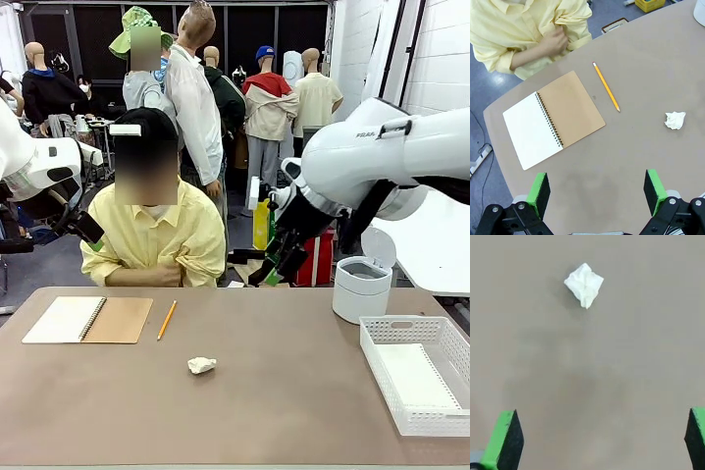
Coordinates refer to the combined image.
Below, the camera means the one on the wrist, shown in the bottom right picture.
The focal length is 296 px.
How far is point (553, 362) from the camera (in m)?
0.405
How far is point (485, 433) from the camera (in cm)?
37.4
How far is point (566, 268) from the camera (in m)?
0.422
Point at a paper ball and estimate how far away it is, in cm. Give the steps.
Location: (585, 285)
Edges: (570, 273), (596, 295)
Size in pixels = sqrt((596 - 570)**2 + (295 - 273)**2) = 34 px
Real size ~ 4.8 cm
Distance from the camera = focal length * real size / size in pixels = 296 * 4.8 / 34 = 41.8 cm
